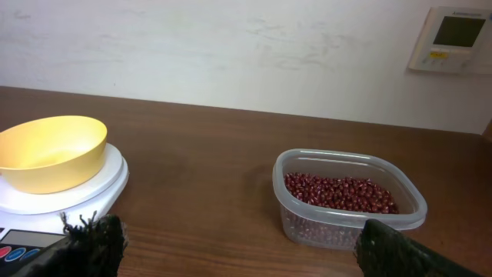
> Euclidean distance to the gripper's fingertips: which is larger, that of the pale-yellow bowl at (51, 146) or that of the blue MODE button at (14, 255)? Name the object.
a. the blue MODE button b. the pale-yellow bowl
b
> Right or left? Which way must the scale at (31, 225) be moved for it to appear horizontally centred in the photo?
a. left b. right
b
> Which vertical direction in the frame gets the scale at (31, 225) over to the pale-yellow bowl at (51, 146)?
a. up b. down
a
